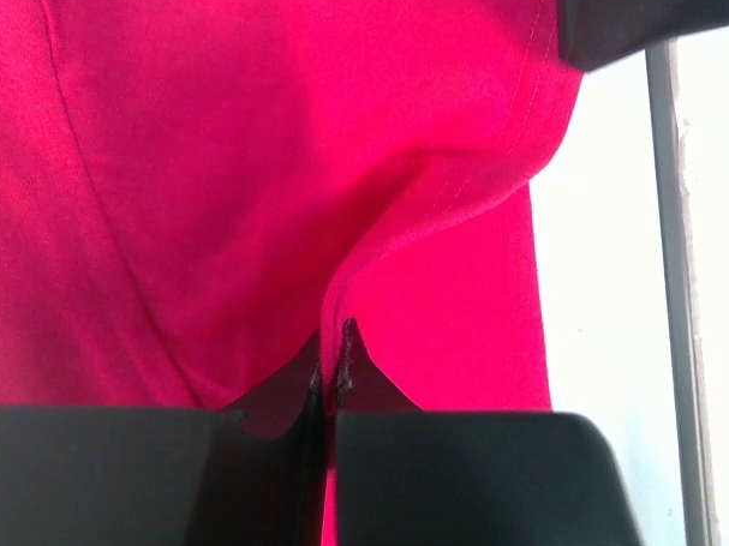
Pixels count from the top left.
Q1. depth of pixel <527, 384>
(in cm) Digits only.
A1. 18.9

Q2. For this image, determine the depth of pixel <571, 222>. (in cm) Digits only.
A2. 20.4

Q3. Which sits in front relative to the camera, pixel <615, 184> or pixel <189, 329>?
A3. pixel <189, 329>

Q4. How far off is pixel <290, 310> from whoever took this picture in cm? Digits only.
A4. 16.1

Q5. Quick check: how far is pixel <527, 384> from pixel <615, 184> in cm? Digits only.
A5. 9.8

